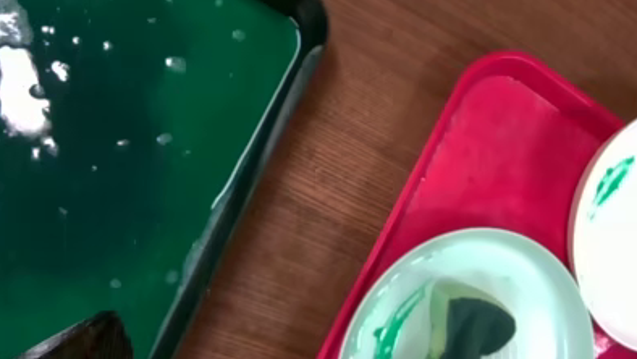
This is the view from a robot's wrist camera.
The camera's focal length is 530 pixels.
[INFO] the red tray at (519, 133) left or right of hand: right
[INFO] forward reach from the fingertips to the red tray: 26.6 cm
